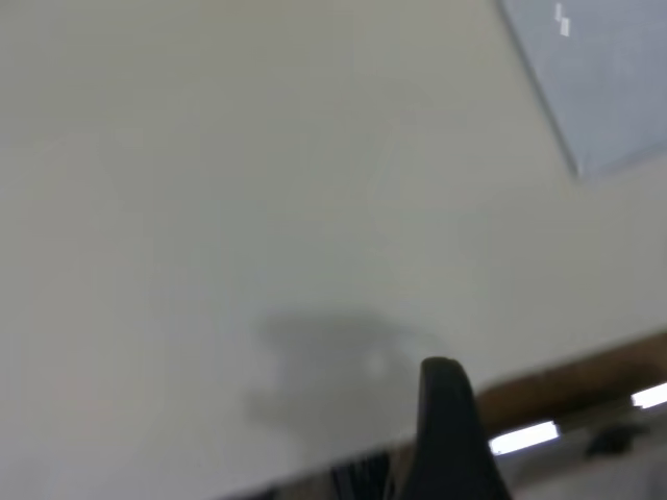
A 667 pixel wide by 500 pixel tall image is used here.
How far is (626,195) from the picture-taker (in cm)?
55.5

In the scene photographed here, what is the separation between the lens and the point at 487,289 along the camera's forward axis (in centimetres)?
54.9

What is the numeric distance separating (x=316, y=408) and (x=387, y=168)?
0.712ft

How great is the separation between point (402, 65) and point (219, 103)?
0.546 feet

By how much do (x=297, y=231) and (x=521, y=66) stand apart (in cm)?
24.5

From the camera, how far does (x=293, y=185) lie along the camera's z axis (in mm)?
561

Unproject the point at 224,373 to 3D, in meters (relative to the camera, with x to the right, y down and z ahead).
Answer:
(-0.099, 0.099, 0.545)

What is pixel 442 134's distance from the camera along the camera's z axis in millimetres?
562

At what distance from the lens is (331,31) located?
0.57 m

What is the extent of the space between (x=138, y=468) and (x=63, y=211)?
0.23 metres

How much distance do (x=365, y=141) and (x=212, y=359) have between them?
0.762 feet

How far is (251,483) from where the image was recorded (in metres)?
0.53

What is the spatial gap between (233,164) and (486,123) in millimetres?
225

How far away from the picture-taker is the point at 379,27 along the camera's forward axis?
57.3 cm

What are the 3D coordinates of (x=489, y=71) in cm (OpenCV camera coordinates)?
(13.1, -16.5, 56.6)

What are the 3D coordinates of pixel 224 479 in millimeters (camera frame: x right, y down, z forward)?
(-96, 185, 534)

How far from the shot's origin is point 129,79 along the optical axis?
574 mm

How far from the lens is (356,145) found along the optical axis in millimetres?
564
